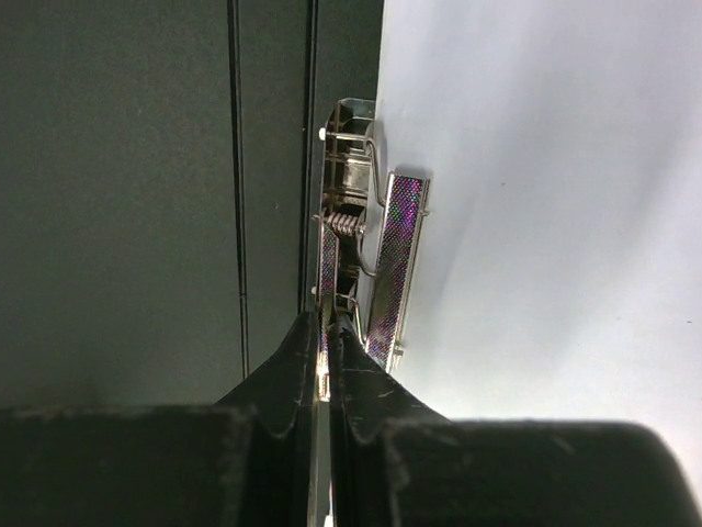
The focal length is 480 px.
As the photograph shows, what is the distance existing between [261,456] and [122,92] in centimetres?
11.8

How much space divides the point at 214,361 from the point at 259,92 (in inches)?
3.83

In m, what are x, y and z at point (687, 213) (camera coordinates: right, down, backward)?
(0.078, -0.012, -0.114)

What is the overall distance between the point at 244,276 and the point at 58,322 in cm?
8.4

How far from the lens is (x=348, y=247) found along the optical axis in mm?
130

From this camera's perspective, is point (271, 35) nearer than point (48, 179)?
Yes

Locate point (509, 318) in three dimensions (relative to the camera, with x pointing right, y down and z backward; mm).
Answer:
(44, 16, -137)

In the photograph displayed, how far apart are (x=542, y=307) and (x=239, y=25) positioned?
107mm

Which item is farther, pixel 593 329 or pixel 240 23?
pixel 593 329

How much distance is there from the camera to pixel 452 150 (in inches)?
4.54

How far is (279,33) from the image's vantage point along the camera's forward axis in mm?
107

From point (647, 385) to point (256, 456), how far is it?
14.0 centimetres

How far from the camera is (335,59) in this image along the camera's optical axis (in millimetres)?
108

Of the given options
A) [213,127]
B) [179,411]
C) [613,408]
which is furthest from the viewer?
[613,408]

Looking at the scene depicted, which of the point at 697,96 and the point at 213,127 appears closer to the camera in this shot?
the point at 697,96

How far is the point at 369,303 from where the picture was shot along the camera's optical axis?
13.8cm

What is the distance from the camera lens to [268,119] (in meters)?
0.119

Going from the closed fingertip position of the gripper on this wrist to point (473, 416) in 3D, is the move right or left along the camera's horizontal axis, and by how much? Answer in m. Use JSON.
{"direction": "right", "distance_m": 0.049}

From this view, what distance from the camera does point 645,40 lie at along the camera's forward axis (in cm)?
9.8

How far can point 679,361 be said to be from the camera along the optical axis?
134 mm

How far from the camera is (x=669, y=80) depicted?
0.332ft

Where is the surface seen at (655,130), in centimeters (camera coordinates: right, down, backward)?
(6.6, -2.9, -10.6)

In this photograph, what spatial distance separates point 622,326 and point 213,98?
12.4cm

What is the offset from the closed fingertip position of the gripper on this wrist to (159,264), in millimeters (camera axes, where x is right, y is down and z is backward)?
(-53, -19, -1)

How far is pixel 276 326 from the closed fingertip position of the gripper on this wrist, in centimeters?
1.6

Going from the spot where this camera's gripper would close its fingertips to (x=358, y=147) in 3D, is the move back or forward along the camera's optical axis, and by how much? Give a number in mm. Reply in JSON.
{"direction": "back", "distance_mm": 33}

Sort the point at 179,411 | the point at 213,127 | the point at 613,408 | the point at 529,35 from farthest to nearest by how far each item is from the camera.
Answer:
the point at 613,408 → the point at 213,127 → the point at 529,35 → the point at 179,411
